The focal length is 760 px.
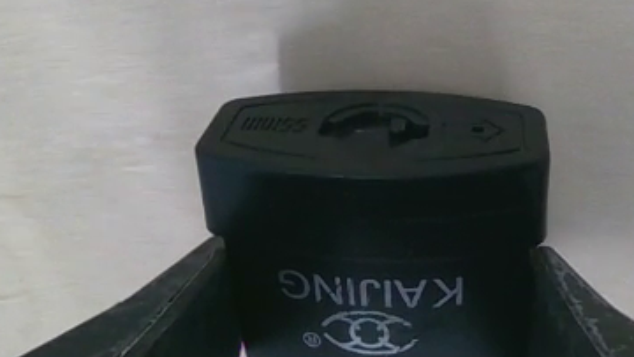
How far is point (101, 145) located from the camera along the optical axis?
169 millimetres

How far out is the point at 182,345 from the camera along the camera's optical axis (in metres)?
0.107

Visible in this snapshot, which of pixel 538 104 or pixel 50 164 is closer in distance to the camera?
pixel 538 104

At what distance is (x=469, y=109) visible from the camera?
0.426ft

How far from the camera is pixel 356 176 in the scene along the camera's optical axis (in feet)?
0.378

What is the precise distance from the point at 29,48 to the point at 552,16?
0.105 m

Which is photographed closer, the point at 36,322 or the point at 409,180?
the point at 409,180

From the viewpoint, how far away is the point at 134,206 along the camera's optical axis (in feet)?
0.573

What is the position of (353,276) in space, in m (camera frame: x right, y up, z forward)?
(0.006, -0.016, 0.125)

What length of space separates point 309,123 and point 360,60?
23mm

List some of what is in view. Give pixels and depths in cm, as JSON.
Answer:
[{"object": "black padlock", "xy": [370, 169], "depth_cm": 11.6}]

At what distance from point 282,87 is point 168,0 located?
2.7 cm

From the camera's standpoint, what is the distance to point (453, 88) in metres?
0.143

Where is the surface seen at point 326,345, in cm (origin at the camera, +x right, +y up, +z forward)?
(0.2, -2.9, 13.4)

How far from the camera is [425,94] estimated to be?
13.8 cm

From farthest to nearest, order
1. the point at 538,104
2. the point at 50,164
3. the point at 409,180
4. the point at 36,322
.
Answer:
the point at 36,322
the point at 50,164
the point at 538,104
the point at 409,180

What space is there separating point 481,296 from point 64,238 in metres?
0.103

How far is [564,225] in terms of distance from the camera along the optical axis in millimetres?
152
